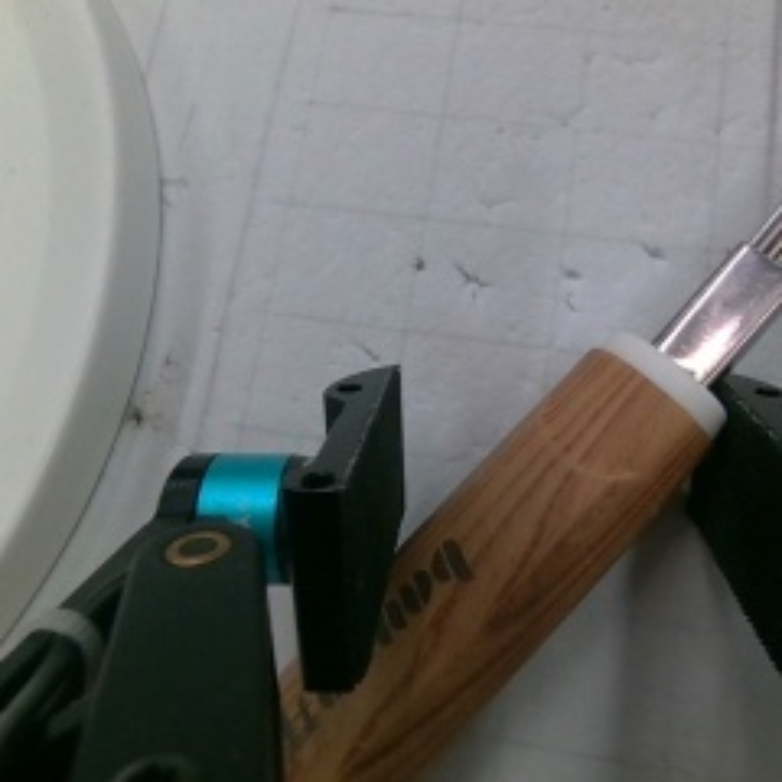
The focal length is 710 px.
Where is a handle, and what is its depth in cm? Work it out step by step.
Position in the image: (522, 539)
Endpoints: (430, 521), (549, 632)
Apparent span = √((549 − 430)² + (632 − 521)²) = 163 px
True span ≈ 1.9 cm
Depth = focal length × true span / apparent span = 710 × 1.9 / 163 = 8.3 cm
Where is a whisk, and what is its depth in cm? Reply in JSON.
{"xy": [552, 506], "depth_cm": 8.8}
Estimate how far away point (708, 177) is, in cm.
11.8
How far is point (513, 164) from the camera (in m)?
0.121
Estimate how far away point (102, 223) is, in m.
0.112
